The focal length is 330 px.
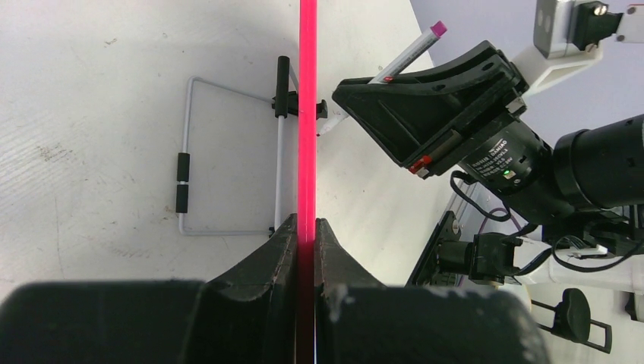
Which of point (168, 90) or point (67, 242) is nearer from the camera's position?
point (67, 242)

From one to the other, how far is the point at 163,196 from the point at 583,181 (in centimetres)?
32.8

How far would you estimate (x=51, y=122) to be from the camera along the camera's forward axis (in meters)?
0.24

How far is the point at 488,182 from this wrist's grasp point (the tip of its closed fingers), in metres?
0.18

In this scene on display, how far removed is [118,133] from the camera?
0.27m

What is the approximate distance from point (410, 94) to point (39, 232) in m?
0.28

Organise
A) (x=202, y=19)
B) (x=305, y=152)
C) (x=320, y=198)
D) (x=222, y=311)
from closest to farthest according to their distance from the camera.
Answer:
(x=222, y=311)
(x=305, y=152)
(x=202, y=19)
(x=320, y=198)

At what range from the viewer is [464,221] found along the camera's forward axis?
2.415ft

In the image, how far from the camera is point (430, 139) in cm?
24.2

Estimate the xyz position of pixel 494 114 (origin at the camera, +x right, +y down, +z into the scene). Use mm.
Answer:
(119, -49, 222)

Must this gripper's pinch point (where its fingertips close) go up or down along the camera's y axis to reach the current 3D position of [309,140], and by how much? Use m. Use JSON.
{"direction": "up", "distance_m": 0.033}

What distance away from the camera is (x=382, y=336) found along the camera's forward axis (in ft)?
0.10

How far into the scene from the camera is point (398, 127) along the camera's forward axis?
0.25 m

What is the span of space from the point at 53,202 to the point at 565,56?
0.36 metres

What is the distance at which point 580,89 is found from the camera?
23.44 inches

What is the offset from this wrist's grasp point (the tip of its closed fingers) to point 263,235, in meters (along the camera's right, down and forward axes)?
(-0.058, 0.037, 0.213)

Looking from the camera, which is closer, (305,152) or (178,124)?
(305,152)

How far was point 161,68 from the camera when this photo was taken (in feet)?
0.97

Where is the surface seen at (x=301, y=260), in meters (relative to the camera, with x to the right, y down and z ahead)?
(-0.007, 0.026, 0.113)

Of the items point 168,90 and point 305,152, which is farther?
point 168,90

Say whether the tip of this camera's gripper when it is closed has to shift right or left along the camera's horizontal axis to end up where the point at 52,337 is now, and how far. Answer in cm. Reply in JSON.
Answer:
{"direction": "left", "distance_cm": 2.0}

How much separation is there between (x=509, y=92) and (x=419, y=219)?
0.42m

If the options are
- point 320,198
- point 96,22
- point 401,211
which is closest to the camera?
point 96,22

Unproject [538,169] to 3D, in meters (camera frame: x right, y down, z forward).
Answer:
(0.167, -0.013, 0.249)

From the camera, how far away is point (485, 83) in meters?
0.21

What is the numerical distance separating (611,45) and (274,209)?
61.4 centimetres

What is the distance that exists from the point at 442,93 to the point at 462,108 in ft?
0.06
